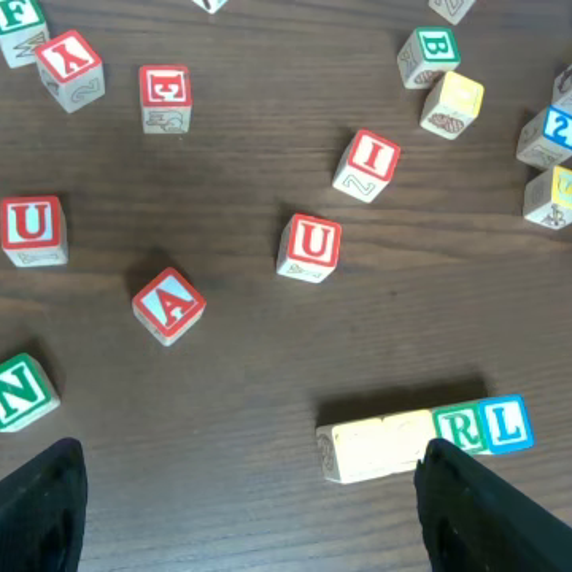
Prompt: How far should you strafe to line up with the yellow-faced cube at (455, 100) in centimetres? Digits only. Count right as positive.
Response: +14.4

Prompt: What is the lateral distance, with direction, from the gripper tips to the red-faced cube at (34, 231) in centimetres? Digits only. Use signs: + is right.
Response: -11.5

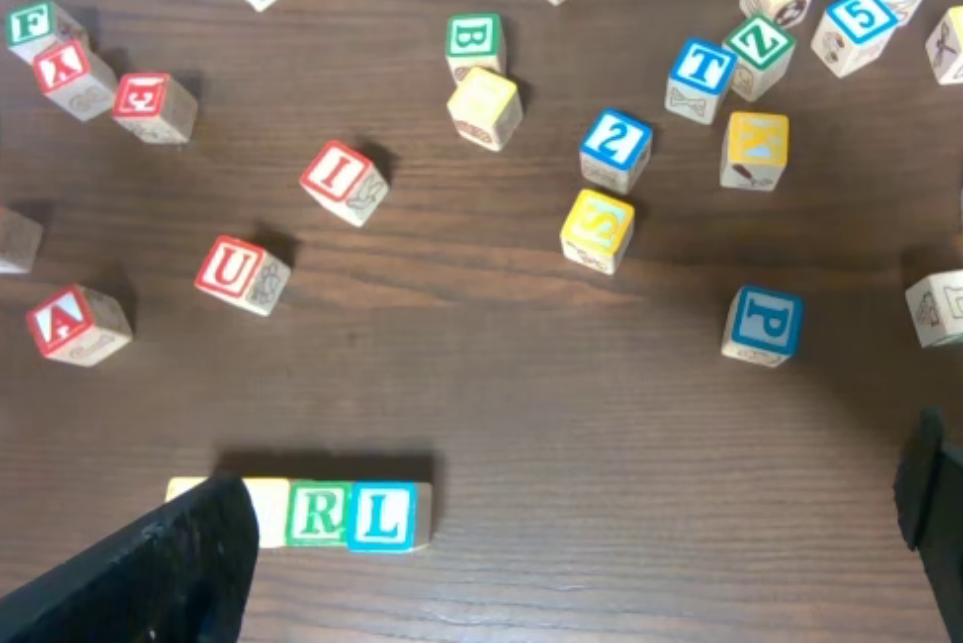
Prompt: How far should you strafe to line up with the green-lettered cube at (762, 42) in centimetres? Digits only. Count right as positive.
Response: +10.7

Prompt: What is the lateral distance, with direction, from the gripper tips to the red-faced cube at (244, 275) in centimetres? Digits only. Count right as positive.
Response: -16.9

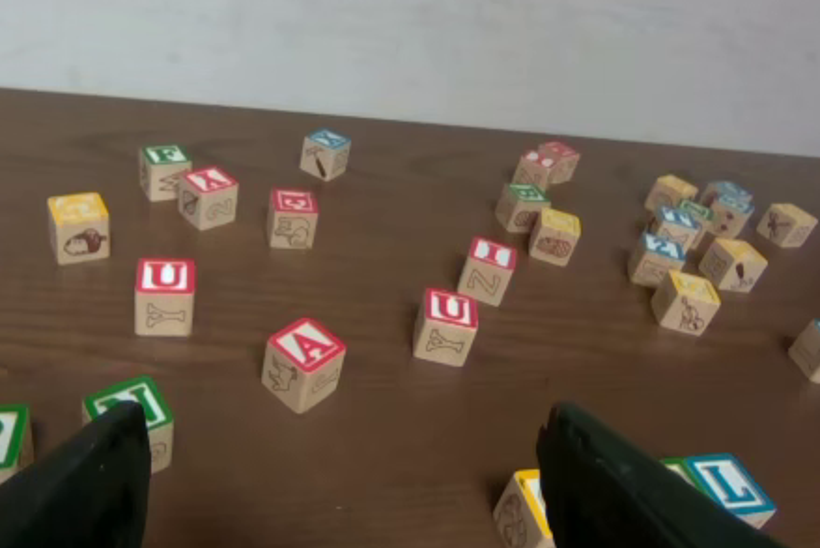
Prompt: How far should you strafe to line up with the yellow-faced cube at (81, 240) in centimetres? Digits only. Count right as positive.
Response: -15.5

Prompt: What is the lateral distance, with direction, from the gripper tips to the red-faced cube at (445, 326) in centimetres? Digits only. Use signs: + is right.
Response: +5.9

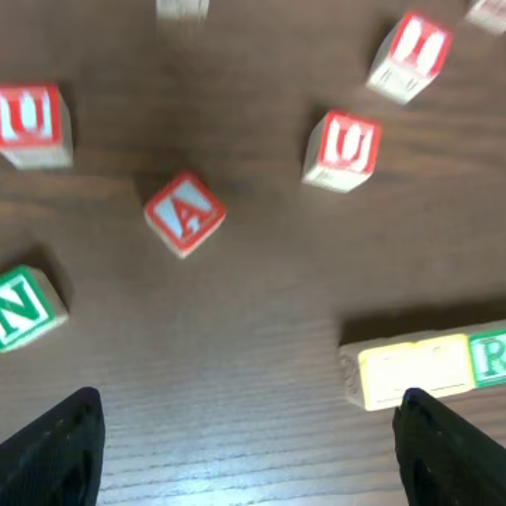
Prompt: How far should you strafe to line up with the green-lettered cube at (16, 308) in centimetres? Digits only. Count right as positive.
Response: -10.3

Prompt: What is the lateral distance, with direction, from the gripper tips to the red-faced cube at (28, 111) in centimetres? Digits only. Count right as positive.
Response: -10.2

